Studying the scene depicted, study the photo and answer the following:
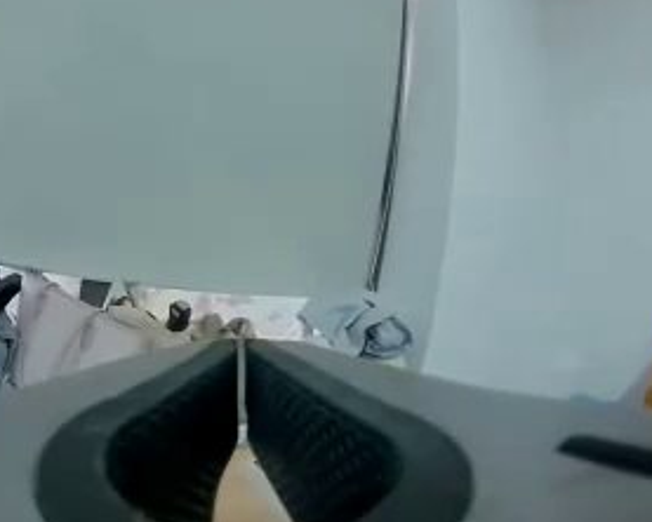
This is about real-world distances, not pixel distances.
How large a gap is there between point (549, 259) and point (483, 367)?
0.551 m

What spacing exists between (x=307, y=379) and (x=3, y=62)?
89.1 centimetres

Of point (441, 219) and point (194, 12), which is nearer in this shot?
point (194, 12)

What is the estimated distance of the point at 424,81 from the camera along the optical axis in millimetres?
1227

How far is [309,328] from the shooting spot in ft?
3.493

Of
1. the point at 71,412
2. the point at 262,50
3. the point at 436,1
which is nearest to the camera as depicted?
the point at 71,412

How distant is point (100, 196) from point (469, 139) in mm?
1169

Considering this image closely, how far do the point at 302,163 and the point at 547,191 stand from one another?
4.351ft

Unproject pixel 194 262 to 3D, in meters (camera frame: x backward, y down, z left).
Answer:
(-0.892, 0.013, 0.338)

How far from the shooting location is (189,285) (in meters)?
0.897

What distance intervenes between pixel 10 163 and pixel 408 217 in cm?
121.1

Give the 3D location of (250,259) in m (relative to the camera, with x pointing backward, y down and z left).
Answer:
(-1.001, 0.001, 0.210)

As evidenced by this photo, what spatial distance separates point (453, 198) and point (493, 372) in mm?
548

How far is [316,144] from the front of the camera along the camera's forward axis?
1068 millimetres

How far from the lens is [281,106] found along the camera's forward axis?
0.958 m

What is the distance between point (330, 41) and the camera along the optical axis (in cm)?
102.6

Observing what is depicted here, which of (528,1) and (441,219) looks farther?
(528,1)

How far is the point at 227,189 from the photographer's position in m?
0.904

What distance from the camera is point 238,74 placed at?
84.8 centimetres

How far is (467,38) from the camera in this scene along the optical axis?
114.6 cm

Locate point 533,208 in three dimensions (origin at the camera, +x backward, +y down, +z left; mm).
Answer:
(-1582, -196, -947)

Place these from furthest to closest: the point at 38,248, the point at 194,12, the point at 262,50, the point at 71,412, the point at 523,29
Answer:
the point at 523,29 → the point at 262,50 → the point at 194,12 → the point at 38,248 → the point at 71,412
